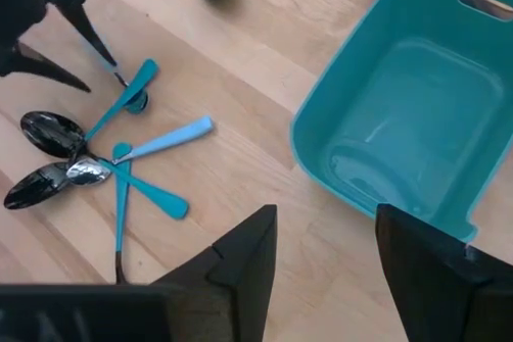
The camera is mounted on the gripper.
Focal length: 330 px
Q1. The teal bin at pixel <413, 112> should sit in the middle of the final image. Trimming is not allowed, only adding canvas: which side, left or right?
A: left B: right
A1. B

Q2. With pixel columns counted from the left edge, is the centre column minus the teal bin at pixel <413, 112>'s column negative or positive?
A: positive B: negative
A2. B

